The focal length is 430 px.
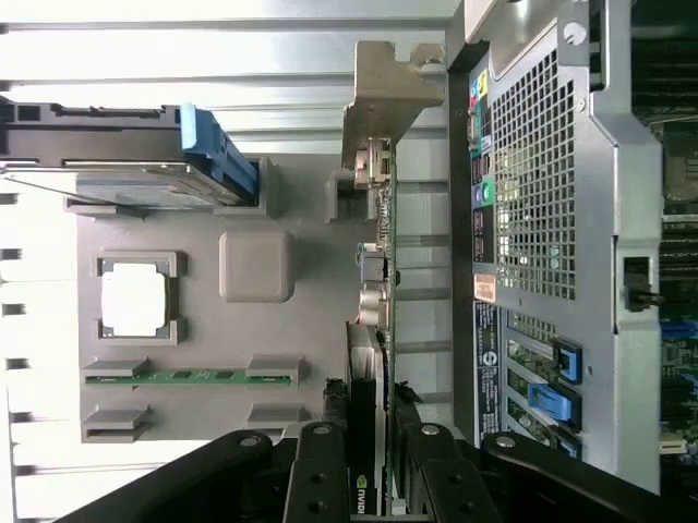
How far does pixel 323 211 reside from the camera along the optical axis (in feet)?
1.03

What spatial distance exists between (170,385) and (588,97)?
0.930 ft

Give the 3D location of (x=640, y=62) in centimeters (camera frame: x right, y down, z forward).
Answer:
(20.8, -14.5, 30.2)

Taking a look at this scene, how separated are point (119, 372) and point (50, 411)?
0.08 meters

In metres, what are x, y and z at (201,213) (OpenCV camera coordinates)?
(-0.105, -0.038, 0.306)

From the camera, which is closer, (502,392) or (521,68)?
(521,68)

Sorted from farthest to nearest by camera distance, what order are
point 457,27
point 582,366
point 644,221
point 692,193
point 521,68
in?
point 692,193
point 457,27
point 521,68
point 582,366
point 644,221

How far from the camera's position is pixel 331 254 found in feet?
1.03

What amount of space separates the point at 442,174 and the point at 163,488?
0.28 meters

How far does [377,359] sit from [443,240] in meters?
0.20

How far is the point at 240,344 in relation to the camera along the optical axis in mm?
313

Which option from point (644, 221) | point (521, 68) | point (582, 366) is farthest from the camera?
point (521, 68)

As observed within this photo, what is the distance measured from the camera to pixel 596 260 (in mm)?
166

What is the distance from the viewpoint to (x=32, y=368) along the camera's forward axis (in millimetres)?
314

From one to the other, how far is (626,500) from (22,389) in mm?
379

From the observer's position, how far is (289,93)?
0.31 m

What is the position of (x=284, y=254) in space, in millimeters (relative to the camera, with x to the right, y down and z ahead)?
(-26, -5, 174)

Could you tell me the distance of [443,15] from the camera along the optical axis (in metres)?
0.31

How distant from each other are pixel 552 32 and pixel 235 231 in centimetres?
16.6

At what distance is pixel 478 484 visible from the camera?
0.261 feet

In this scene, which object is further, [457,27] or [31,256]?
[31,256]

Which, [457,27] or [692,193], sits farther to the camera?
[692,193]

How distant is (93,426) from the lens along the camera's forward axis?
28.6 centimetres
